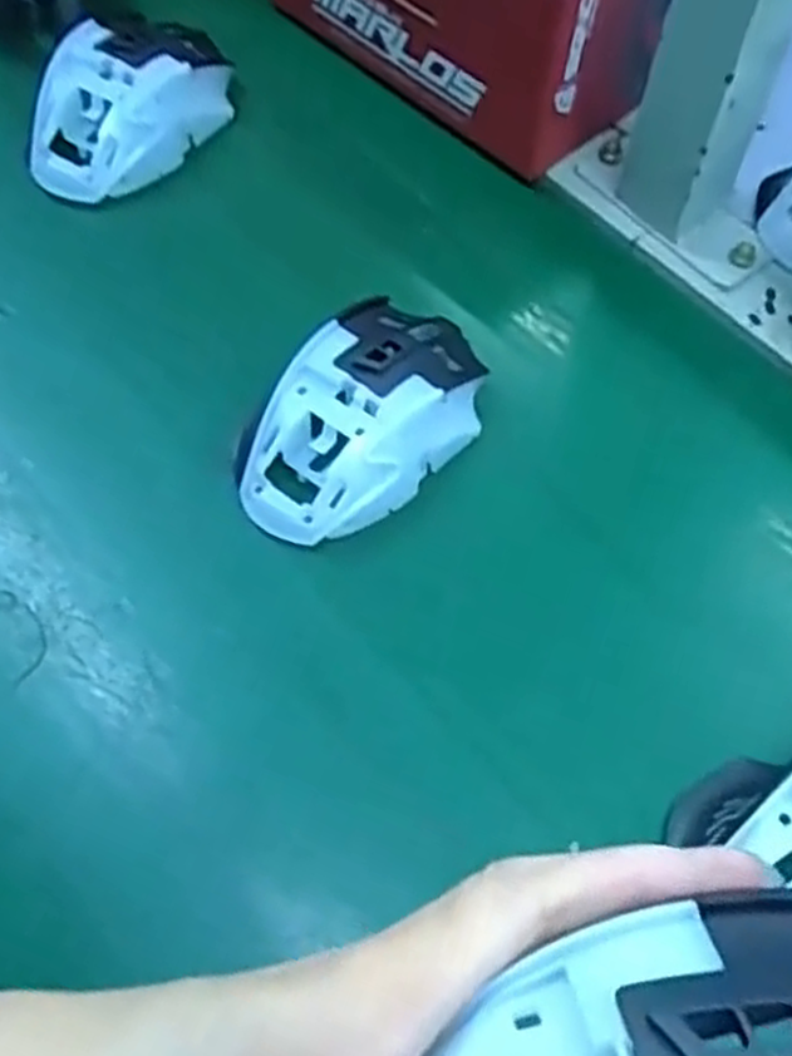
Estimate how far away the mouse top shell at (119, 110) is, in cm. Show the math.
Endpoints: (33, 110), (235, 110)
Physical size ~ 9.3 cm
Size in the image = 235 - 33 = 202 px
Focal length ~ 980 px
Depth = focal length * physical size / size in the image = 980 * 9.3 / 202 = 45.1 cm
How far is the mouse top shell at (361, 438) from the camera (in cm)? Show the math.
Endpoints: (252, 522), (458, 327)
Physical size ~ 11.0 cm
Size in the image = sqrt((458 - 252)**2 + (522 - 327)**2) = 284 px
Depth = focal length * physical size / size in the image = 980 * 11.0 / 284 = 38.0 cm
